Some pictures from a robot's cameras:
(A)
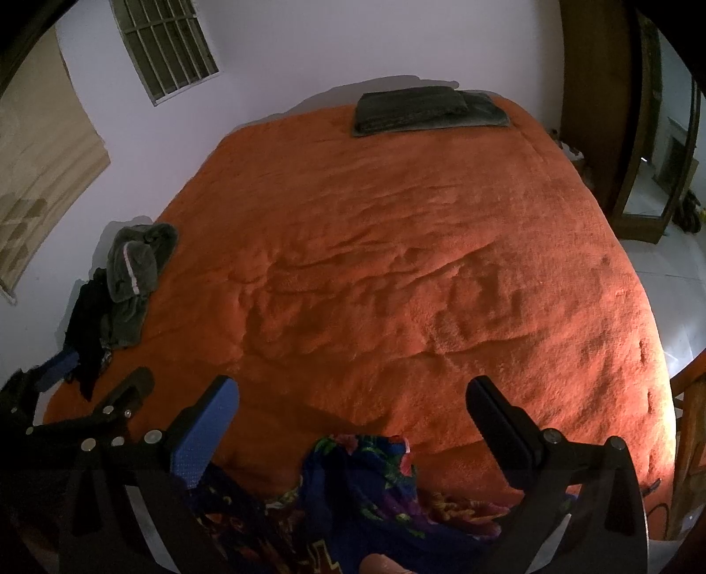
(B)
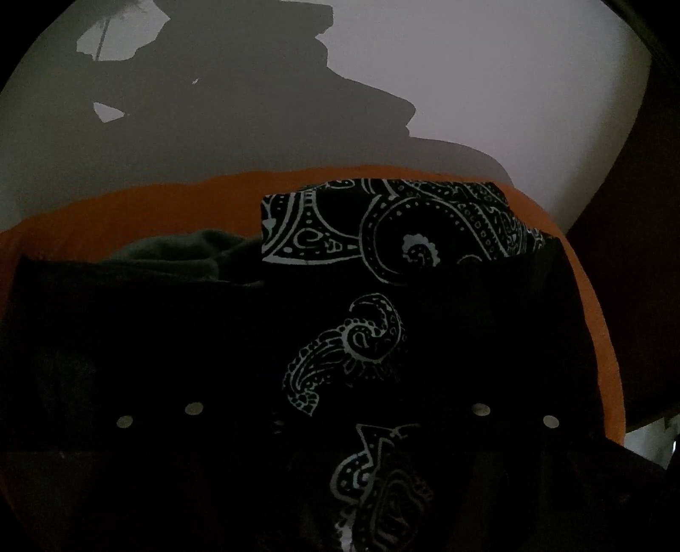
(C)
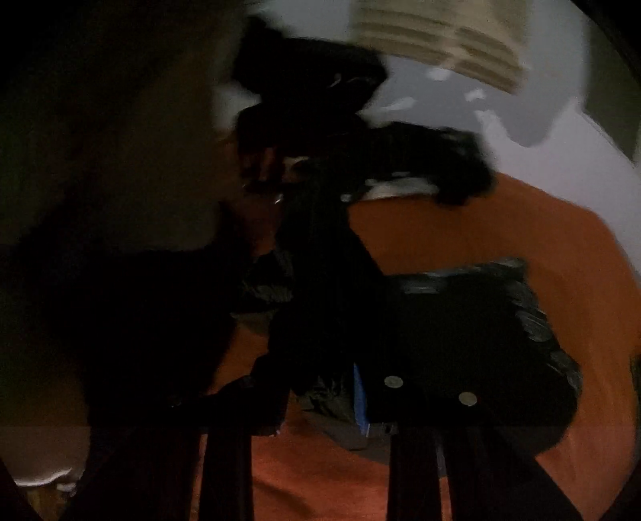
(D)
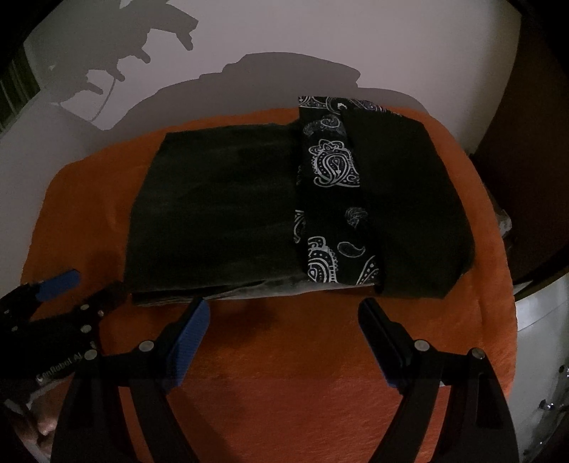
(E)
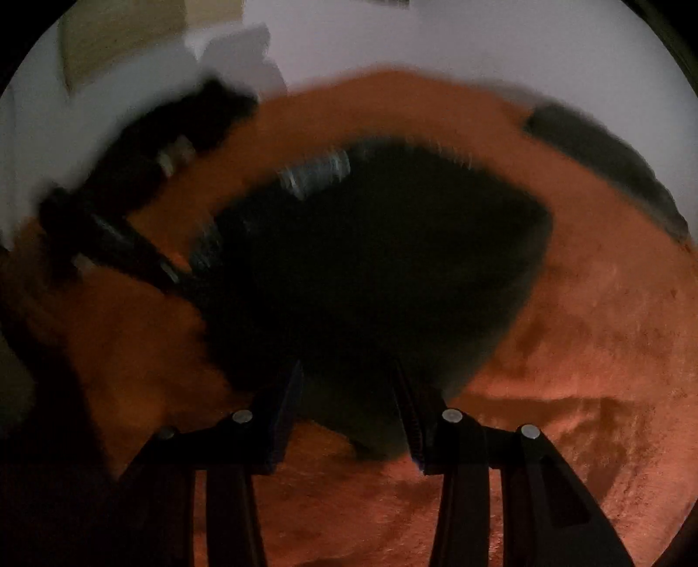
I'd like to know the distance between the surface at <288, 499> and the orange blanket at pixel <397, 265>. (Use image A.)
About 39.2 centimeters
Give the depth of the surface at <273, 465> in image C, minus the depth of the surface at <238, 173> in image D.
-8.3 centimeters
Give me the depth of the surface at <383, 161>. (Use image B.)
About 45.6 centimeters
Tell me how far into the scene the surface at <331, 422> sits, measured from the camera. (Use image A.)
About 32.2 centimeters
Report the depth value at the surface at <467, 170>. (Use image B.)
About 48.0 centimeters
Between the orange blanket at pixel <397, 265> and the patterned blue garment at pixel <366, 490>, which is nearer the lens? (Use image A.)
The patterned blue garment
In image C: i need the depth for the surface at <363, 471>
About 19.2 centimeters
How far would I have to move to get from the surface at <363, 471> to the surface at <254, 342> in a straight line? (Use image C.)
About 20.1 centimeters
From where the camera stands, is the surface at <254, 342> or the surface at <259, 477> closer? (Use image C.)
The surface at <259, 477>
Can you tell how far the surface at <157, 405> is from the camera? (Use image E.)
About 17.2 centimeters
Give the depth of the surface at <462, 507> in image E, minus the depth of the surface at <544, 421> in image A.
-20.6 centimeters
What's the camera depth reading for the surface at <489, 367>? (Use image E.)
About 18.1 centimeters
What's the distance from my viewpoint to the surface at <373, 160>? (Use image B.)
About 45.4 centimeters
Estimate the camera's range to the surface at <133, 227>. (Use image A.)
About 62.6 centimeters
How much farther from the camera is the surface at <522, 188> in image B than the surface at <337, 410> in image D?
31.3 centimeters
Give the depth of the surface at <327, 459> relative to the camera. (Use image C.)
About 20.1 centimeters
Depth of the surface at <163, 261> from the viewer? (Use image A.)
About 63.0 centimeters
